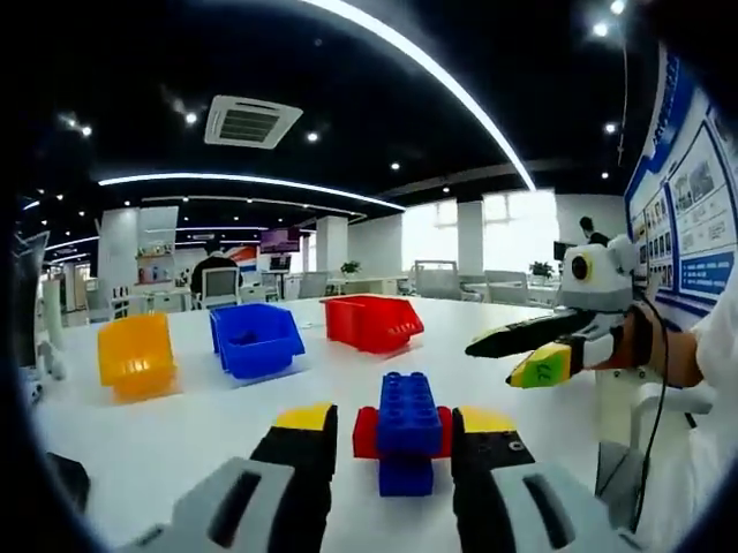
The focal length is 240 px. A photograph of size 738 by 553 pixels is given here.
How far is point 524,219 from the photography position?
407.4 centimetres

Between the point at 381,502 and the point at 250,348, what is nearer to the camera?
the point at 381,502

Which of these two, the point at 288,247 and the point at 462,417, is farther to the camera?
the point at 288,247

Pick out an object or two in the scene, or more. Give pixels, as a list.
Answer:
- white bench [173, 439]

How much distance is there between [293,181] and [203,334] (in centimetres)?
396.9

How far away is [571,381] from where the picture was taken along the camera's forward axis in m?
0.231

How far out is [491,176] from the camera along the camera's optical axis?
12.987 feet

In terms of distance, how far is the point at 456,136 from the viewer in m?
2.792

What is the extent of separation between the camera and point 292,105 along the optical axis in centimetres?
161.8

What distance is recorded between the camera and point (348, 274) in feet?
15.579

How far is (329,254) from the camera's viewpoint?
5516 millimetres

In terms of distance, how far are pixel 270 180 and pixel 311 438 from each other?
14.060 feet

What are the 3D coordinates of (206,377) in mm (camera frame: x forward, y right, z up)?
(252, -244, -108)

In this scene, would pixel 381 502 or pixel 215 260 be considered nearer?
pixel 381 502

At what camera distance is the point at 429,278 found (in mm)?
2349

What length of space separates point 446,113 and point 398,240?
11.345 ft

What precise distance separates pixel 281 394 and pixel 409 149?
3.883 m

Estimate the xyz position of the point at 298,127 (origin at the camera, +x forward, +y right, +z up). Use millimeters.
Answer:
(2366, -1113, 2158)
